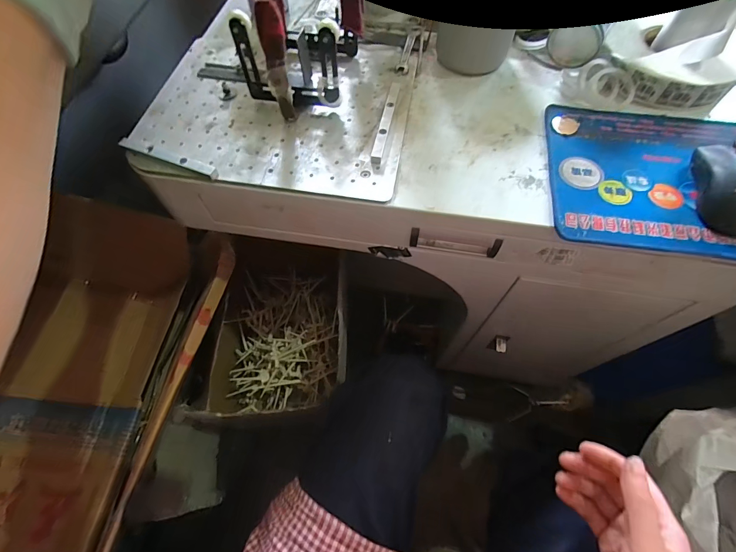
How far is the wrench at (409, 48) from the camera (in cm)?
52.1
